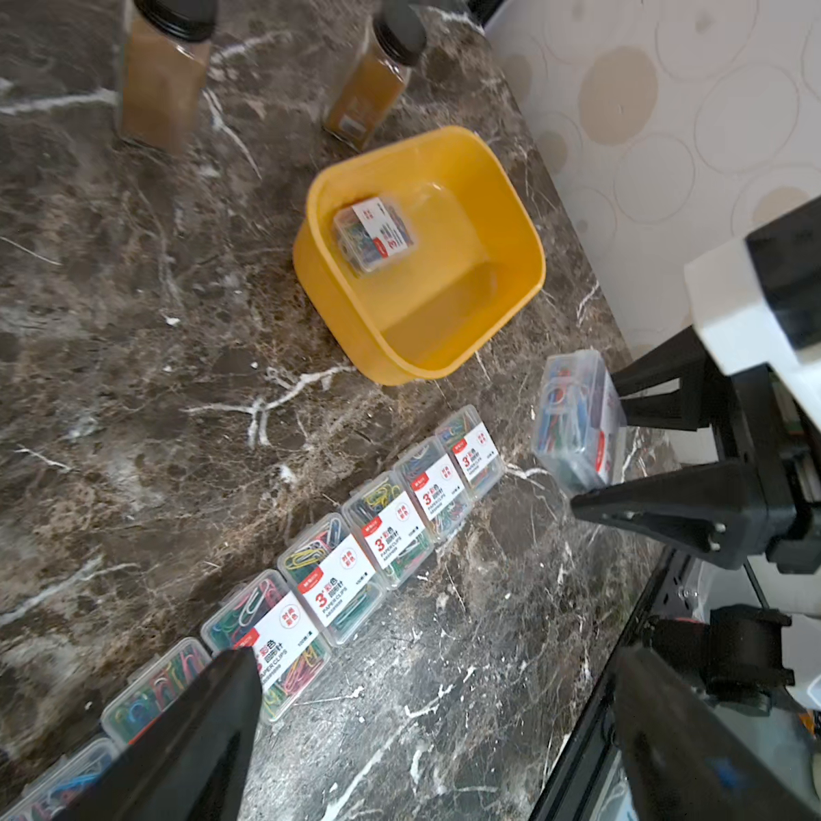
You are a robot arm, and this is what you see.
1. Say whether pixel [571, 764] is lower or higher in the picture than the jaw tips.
Lower
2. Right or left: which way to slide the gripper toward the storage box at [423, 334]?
Left
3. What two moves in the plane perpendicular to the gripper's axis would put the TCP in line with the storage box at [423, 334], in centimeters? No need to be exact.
1 centimeter to the left; 5 centimeters down
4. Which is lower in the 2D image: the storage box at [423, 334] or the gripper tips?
The gripper tips
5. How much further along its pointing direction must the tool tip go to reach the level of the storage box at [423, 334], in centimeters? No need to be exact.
35 centimeters
